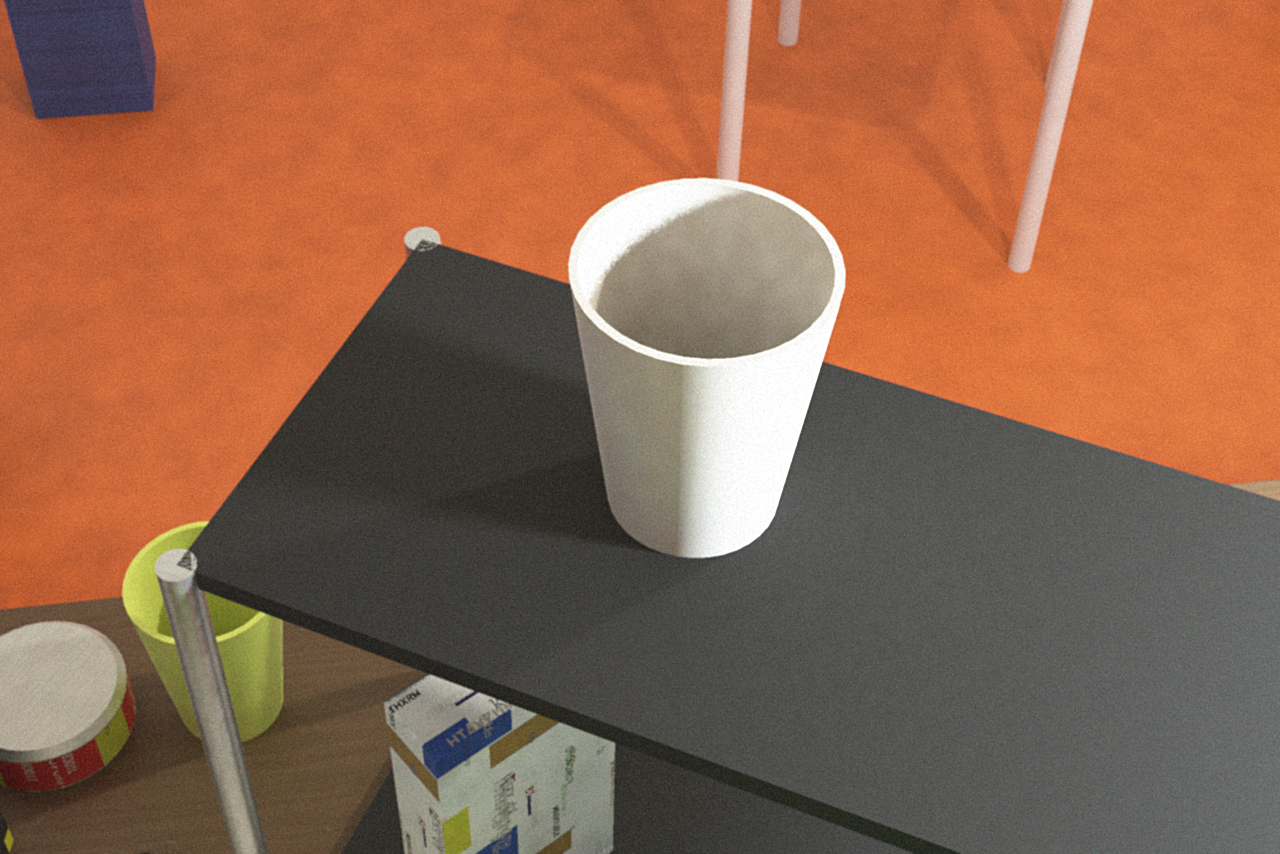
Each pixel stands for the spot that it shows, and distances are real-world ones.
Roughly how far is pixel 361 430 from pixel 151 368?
1580 millimetres

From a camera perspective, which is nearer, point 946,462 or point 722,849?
point 946,462

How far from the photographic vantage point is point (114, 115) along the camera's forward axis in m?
2.52

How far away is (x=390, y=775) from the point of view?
3.053 feet

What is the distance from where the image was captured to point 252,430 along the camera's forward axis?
2.14 meters

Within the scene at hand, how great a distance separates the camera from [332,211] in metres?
2.40

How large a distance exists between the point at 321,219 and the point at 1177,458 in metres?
1.09

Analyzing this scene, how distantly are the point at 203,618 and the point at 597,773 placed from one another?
240mm

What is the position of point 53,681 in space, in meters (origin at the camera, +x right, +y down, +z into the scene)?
(-0.293, 0.127, 0.935)

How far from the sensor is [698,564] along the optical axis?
2.144 ft

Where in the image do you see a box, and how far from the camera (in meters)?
[495,776], 0.779 meters

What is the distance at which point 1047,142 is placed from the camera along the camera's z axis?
2.19 meters

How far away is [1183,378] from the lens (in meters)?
2.23

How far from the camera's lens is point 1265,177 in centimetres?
248.1

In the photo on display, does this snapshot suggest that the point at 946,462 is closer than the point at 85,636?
Yes

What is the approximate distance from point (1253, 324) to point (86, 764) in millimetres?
1730

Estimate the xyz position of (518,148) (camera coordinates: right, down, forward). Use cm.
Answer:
(-16.1, -37.0, 248.9)

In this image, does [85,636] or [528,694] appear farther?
[85,636]
